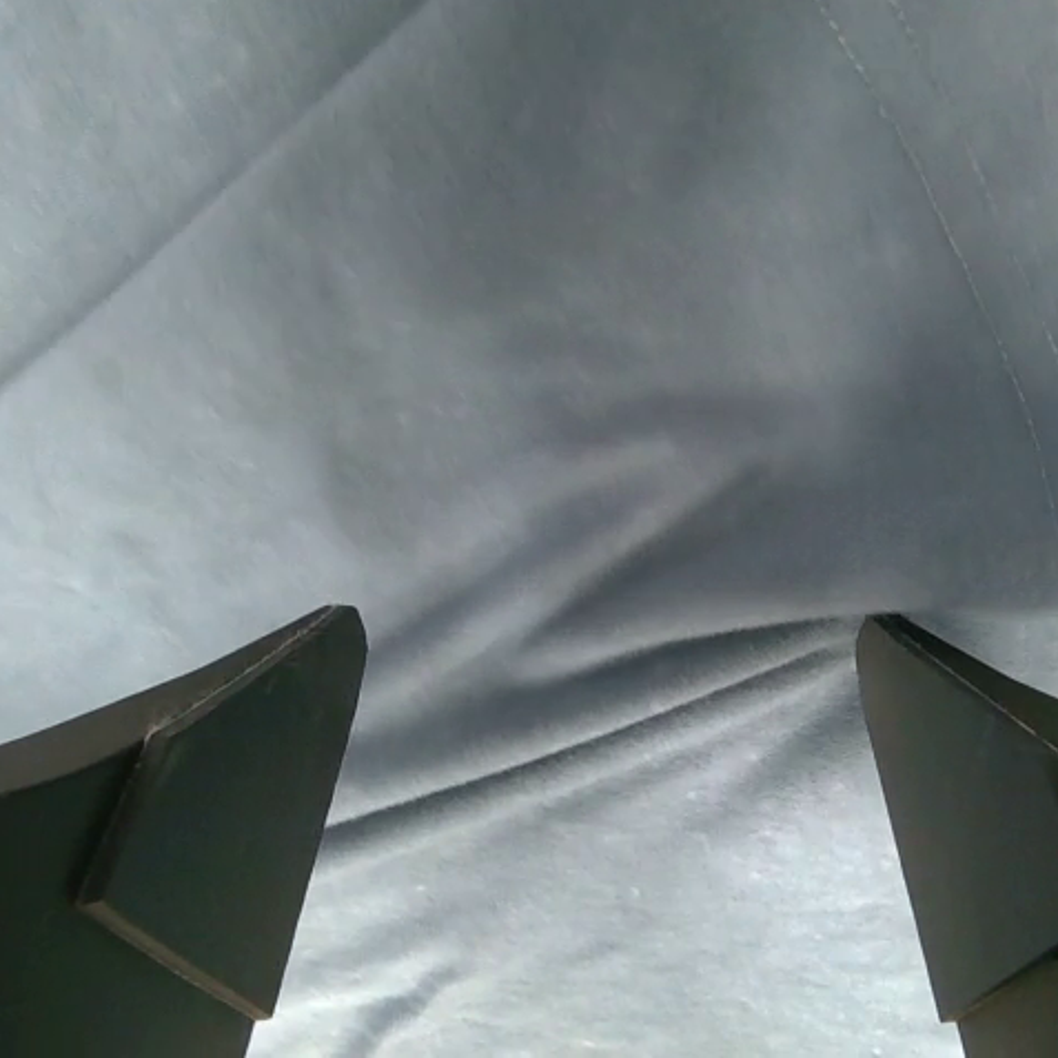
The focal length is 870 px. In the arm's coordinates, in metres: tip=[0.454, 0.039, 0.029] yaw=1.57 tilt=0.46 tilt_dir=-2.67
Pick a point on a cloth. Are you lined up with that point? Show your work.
Cloth: at (633, 342)
Going straight down, the gripper lands at: (620, 590)
Gap right in the picture ≈ 0.002 m
Gap up in the picture ≈ 0.047 m
Picture right, in the arm's axes = (cos(yaw), sin(yaw)) = (cos(1.57), sin(1.57)) = (0.001, 1.000)
Picture up, in the arm's axes = (-sin(yaw), cos(yaw)) = (-1.000, 0.001)
Move = gap right × picture right + gap up × picture up = 0.002 × (0.001, 1.000) + 0.047 × (-1.000, 0.001) = (-0.047, 0.002) m
New position = tip + move = (0.454, 0.039) + (-0.047, 0.002) = (0.407, 0.041) m
Length of the move = √((-0.047)² + 0.002²) = 0.047 m
Lined up (within 0.02 m)? 0.047 ≥ 0.02, so no
